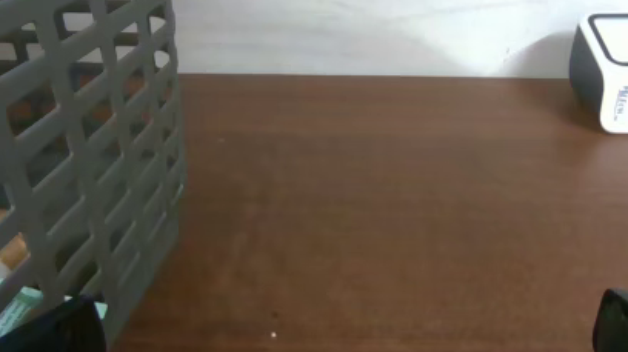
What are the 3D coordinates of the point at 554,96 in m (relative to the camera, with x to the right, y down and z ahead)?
(0.275, -0.091, 0.544)

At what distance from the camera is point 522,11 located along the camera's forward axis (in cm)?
55.5

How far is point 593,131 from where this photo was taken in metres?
0.475

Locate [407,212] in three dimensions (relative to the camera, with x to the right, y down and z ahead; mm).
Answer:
(73, 28, 388)

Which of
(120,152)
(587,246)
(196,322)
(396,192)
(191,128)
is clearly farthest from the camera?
(191,128)

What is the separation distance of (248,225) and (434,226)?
14.0 centimetres

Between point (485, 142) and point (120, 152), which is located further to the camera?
point (485, 142)

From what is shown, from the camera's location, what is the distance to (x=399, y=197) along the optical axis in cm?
40.5

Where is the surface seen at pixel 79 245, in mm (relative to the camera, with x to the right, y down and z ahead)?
(-116, 34, 259)

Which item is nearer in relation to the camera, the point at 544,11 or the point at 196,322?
the point at 196,322

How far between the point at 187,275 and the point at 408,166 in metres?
0.208

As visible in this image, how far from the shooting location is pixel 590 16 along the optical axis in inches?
19.64

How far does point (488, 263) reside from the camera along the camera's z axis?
0.336 meters

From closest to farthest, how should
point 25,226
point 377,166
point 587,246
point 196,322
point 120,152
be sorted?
point 25,226 < point 120,152 < point 196,322 < point 587,246 < point 377,166

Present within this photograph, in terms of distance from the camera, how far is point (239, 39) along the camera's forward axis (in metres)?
0.629

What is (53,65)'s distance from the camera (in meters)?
0.207

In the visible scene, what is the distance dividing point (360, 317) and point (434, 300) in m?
0.048

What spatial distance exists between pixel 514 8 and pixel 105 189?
19.31 inches

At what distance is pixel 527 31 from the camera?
0.567m

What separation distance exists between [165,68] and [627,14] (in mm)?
473

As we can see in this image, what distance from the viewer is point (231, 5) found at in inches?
23.82

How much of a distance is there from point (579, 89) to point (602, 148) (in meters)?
0.110

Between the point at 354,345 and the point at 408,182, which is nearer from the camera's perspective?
the point at 354,345
